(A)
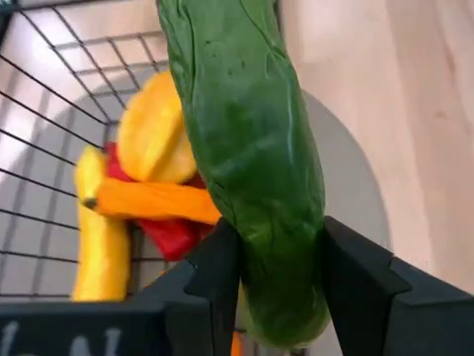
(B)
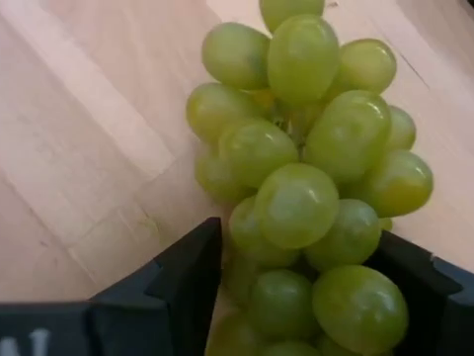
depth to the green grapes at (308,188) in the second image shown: 0.07 m
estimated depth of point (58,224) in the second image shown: 0.09 m
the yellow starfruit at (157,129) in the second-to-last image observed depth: 0.25 m
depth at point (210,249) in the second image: 0.09 m
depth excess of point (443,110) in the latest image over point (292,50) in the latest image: 0.04 m
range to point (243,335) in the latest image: 0.08 m
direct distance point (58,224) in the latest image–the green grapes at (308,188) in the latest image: 0.07 m
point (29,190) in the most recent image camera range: 0.09 m
